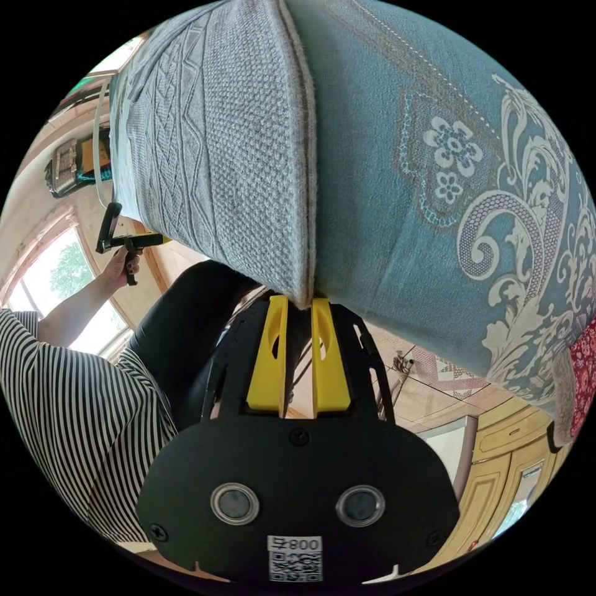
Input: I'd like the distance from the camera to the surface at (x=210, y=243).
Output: ~8.3 inches.
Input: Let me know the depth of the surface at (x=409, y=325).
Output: ~5.7 inches.
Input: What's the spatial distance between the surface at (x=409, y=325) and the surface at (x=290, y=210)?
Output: ~5.8 inches.
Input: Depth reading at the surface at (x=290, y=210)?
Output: ~5.0 inches.
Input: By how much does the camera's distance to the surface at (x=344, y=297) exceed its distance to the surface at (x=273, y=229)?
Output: ~0.9 inches.
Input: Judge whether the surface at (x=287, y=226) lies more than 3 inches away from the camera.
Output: Yes.
